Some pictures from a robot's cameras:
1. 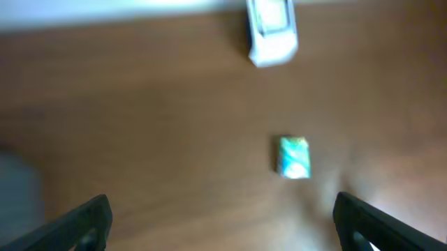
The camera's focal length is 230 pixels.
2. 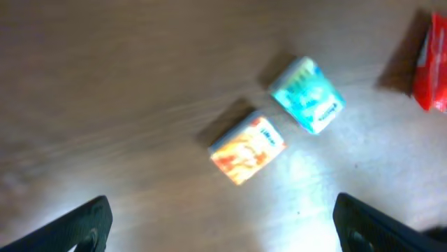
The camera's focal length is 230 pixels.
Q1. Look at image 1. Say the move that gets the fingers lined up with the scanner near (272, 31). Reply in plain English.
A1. The end effector points straight at the scanner near (272, 31) after shifting 9.3 centimeters to the right and 4.3 centimeters up.

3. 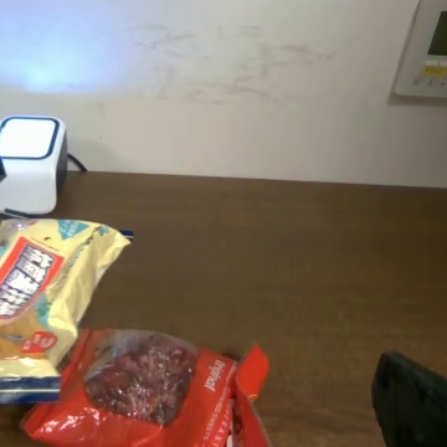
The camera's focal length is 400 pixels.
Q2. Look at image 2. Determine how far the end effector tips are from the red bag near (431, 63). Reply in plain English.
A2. The distance separating the red bag near (431, 63) from the fingertips is 31.4 centimeters.

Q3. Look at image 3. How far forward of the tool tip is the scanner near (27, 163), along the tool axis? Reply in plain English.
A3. Along the tool axis, the scanner near (27, 163) sits beyond the tool tip by 38.8 centimeters.

